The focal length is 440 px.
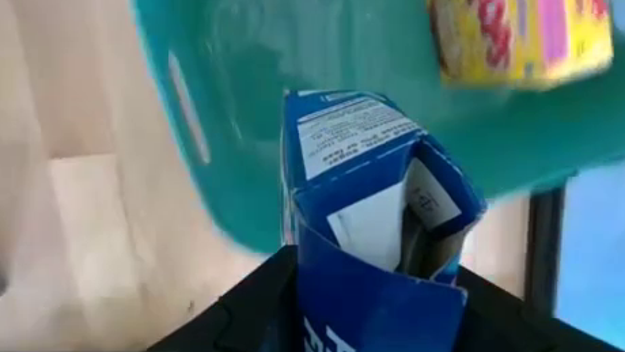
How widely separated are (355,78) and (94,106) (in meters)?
0.188

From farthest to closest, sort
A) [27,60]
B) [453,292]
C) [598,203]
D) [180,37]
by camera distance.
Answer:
[598,203] → [27,60] → [180,37] → [453,292]

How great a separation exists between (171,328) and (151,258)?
0.207 ft

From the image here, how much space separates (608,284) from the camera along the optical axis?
1.481 m

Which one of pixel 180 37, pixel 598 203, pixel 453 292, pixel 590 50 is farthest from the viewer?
pixel 598 203

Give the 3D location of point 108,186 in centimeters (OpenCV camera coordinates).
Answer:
(-15.1, 0.8, 32.7)

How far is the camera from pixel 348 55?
0.330 m

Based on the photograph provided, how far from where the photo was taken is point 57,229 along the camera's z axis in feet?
1.077

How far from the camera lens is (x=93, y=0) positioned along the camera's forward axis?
29.9 centimetres

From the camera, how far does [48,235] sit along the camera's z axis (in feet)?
1.077

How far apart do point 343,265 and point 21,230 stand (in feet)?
1.105

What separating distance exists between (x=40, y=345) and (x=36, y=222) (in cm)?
10.3

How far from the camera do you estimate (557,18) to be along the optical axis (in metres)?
0.219

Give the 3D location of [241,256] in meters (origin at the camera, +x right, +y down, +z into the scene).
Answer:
(-0.057, 0.065, 0.356)

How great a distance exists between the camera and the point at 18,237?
12.80 inches

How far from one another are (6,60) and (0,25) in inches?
0.87

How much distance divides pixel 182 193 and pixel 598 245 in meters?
1.532

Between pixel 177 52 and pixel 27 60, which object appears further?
pixel 27 60

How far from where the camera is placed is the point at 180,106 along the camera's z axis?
8.91 inches

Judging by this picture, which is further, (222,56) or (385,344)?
(222,56)

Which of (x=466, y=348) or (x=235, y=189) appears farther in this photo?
(x=235, y=189)

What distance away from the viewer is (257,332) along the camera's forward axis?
6.5 centimetres

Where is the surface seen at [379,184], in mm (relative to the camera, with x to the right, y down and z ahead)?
(12, 1, 78)
